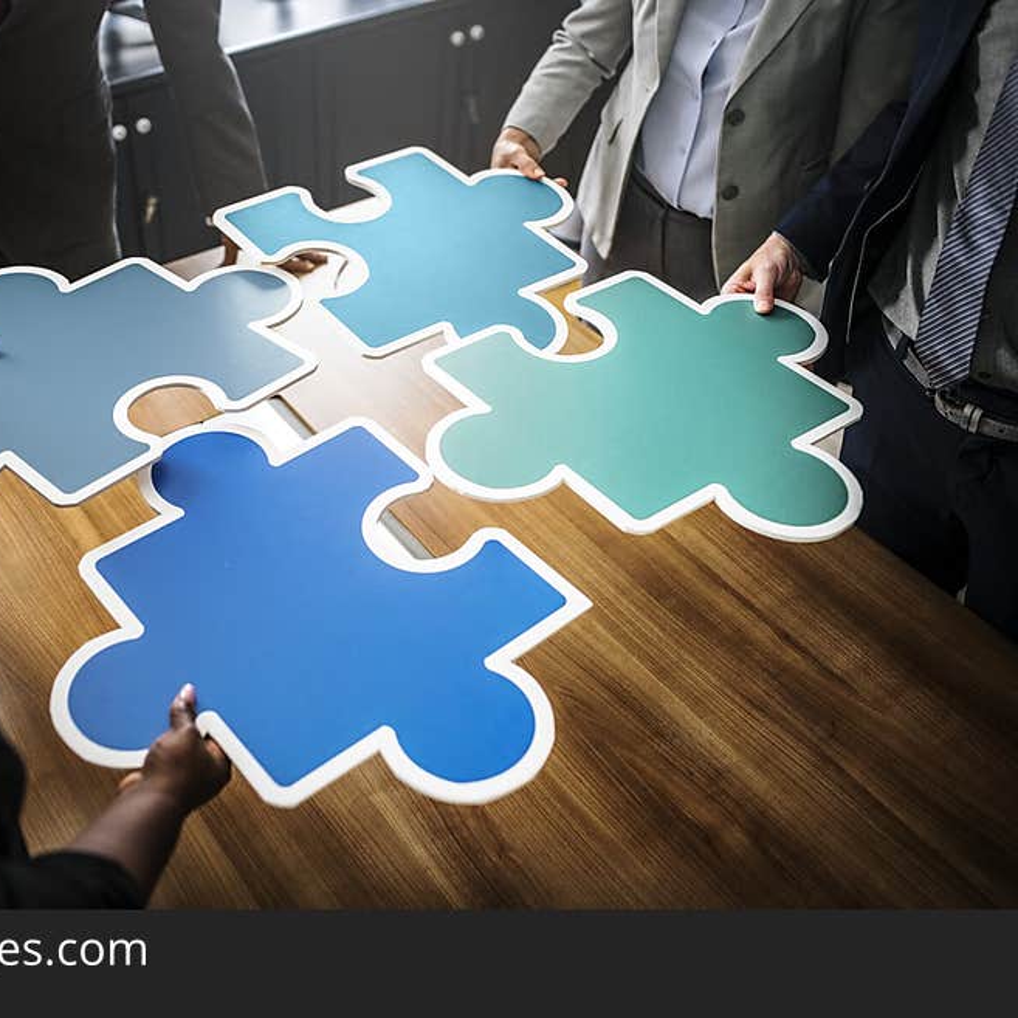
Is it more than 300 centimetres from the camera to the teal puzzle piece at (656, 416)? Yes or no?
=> no
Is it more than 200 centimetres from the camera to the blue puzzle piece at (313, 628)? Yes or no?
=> no
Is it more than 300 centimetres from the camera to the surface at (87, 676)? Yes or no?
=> no
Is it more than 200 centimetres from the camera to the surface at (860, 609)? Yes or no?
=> no
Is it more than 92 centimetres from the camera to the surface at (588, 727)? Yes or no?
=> yes
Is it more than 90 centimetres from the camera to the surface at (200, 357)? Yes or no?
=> yes
